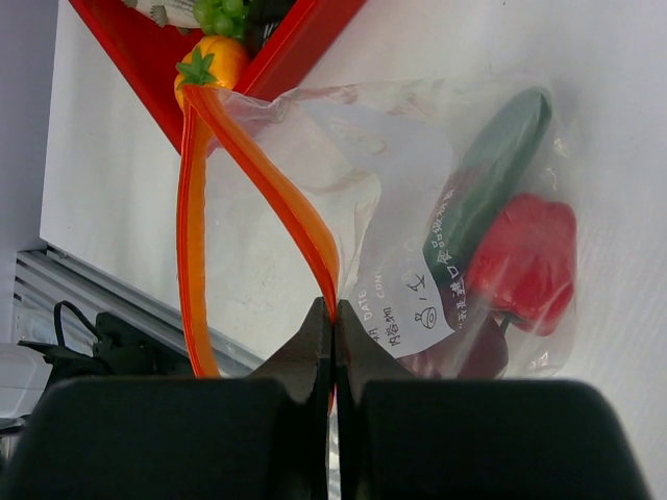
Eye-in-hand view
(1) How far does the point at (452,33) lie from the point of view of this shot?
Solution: Maybe 12.8 in.
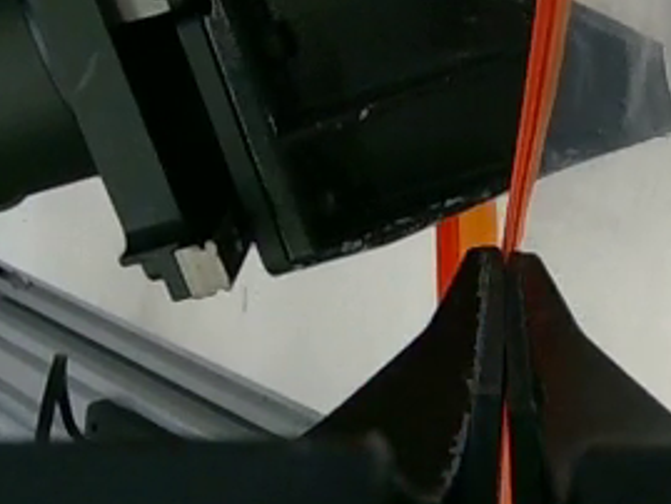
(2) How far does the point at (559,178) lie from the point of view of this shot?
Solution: Maybe 15.1 in.
